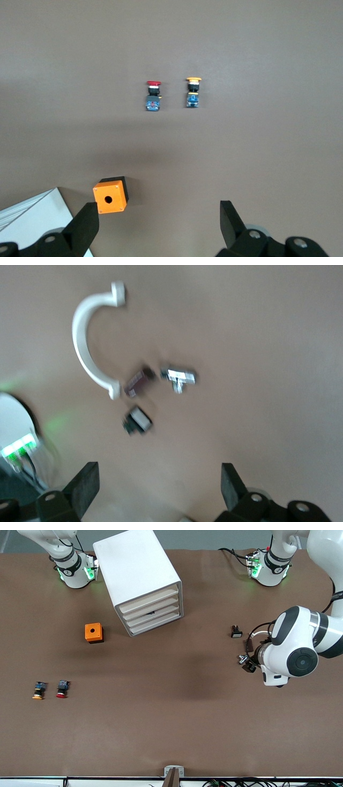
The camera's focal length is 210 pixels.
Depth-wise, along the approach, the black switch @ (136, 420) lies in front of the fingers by 9 in.
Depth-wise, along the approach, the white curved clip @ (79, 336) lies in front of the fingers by 9 in.
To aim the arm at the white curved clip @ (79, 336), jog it 6 in to the left and 6 in up.
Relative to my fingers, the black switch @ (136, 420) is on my left.
